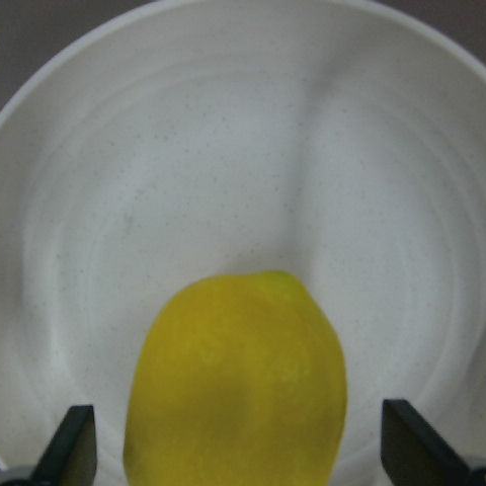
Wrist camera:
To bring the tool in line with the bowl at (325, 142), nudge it right.
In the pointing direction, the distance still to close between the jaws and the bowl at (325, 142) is 6 mm.
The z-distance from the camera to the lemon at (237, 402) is 124 mm.
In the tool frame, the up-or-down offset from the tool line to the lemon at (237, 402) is 19 mm up.
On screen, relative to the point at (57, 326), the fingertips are lower.
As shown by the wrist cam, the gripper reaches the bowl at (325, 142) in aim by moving up.
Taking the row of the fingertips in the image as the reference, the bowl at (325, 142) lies above it.
